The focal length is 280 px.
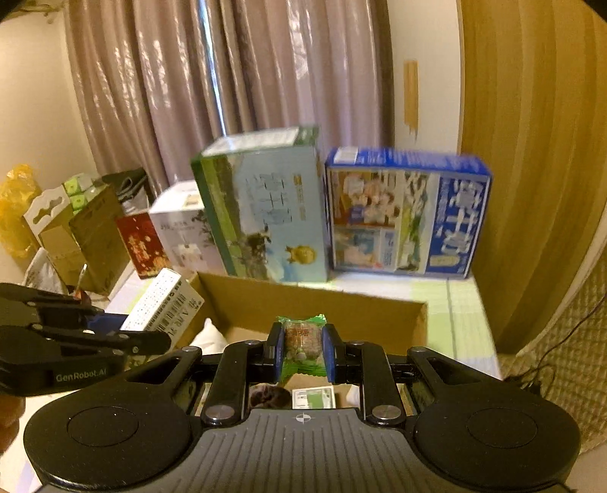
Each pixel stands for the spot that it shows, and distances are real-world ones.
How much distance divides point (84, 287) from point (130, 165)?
89.1 cm

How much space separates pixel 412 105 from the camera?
70.7 cm

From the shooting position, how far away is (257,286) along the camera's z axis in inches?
15.24

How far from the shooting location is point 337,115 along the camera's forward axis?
1.203 meters

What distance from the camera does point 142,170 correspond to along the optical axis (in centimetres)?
136.7

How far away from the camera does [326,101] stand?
3.726ft

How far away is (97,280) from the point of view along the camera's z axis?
1.008 metres

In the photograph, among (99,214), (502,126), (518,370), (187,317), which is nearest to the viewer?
(187,317)

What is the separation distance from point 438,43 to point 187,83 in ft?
3.846

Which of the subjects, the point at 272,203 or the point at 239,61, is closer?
the point at 272,203

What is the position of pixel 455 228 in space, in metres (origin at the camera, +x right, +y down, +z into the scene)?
(0.262, -0.058, 0.438)

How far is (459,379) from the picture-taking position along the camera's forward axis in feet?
0.231

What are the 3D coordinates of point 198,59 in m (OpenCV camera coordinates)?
(-0.497, -0.959, 1.021)

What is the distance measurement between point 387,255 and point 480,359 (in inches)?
10.05

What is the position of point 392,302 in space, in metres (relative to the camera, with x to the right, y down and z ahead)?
(0.107, 0.049, 0.329)

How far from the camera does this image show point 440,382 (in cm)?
6.6

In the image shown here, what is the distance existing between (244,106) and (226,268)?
965 mm

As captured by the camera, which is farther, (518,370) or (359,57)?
(359,57)

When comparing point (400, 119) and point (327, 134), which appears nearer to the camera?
point (400, 119)

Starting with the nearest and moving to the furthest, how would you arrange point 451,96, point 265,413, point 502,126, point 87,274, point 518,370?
point 265,413, point 502,126, point 451,96, point 518,370, point 87,274

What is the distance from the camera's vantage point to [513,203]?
48.0 cm

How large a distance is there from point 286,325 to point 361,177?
0.353 meters

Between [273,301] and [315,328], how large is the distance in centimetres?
26.5
